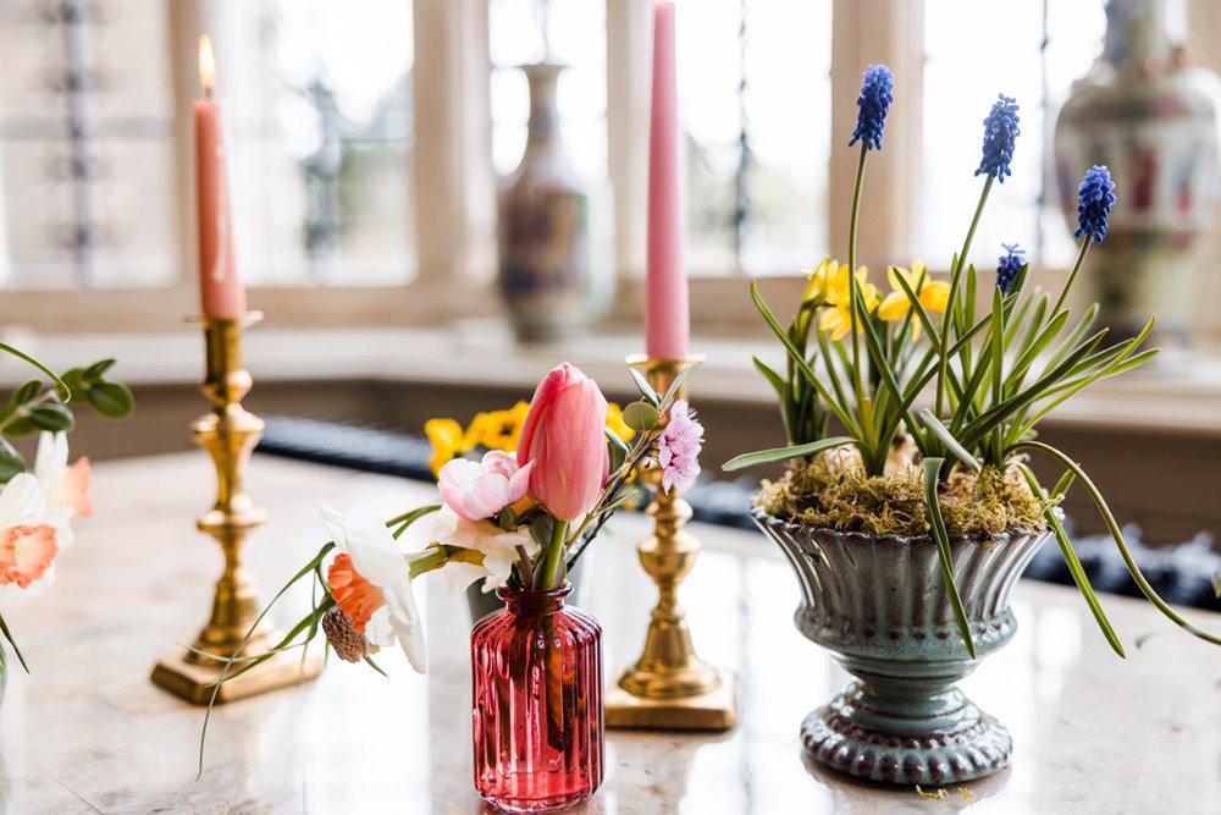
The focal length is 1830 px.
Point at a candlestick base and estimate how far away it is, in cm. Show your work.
Position in the image: (668, 632)
Edges: (661, 361), (672, 727)
Apparent span = sqrt((672 - 661)^2 + (727 - 361)^2) = 366 px
Physical span: about 18.5 cm
Depth = focal length * physical span / apparent span = 1830 * 18.5 / 366 = 92.5 cm
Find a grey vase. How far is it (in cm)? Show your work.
Position in the image: (902, 648)
Edges: (883, 535), (929, 782)
Apparent span = sqrt((929 - 883)^2 + (782 - 535)^2) = 251 px
Physical span: about 11.3 cm
Depth = focal length * physical span / apparent span = 1830 * 11.3 / 251 = 82.4 cm
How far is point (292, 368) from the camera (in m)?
2.479
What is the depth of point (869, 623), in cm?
81.7
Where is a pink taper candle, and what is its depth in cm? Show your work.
Position in the image: (215, 201)
Edges: (205, 34), (222, 315)
Apparent span = sqrt((222 - 205)^2 + (315 - 34)^2) = 282 px
Physical span: about 15.1 cm
Depth = focal length * physical span / apparent span = 1830 * 15.1 / 282 = 98.0 cm
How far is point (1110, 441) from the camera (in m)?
1.693
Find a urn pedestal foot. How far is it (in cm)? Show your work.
Position in the image: (906, 738)
Edges: (801, 731), (1011, 745)
Apparent span = sqrt((1011 - 801)^2 + (745 - 731)^2) = 210 px
Physical span: about 9.7 cm
Depth = focal length * physical span / apparent span = 1830 * 9.7 / 210 = 84.5 cm
